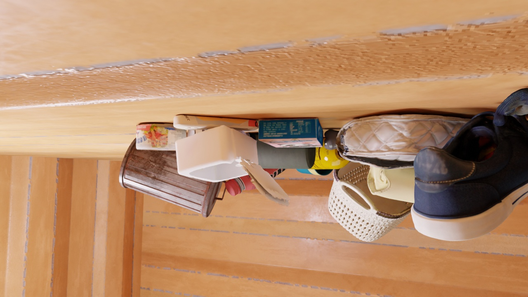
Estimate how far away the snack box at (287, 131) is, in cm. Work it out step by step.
Edges: (258, 133), (323, 132)
True size across the line of sight ≈ 10.5 cm
Size in pixels = √((323 - 258)² + (133 - 132)²) = 65 px
Focal length ≈ 380 px
Distance from the camera = focal length × true size / size in pixels = 380 × 10.5 / 65 = 61.4 cm
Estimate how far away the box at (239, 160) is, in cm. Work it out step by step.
Edges: (176, 163), (288, 196)
True size across the line of sight ≈ 17.3 cm
Size in pixels = √((288 - 176)² + (196 - 163)²) = 117 px
Distance from the camera = focal length × true size / size in pixels = 380 × 17.3 / 117 = 56.2 cm
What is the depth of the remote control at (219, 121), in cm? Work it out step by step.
Edges: (173, 121), (258, 127)
True size across the line of sight ≈ 12.6 cm
Size in pixels = √((258 - 173)² + (127 - 121)²) = 85 px
Distance from the camera = focal length × true size / size in pixels = 380 × 12.6 / 85 = 56.3 cm
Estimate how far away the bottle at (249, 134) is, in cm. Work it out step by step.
Edges: (186, 132), (257, 135)
True size across the line of sight ≈ 12.1 cm
Size in pixels = √((257 - 186)² + (135 - 132)²) = 71 px
Distance from the camera = focal length × true size / size in pixels = 380 × 12.1 / 71 = 64.8 cm
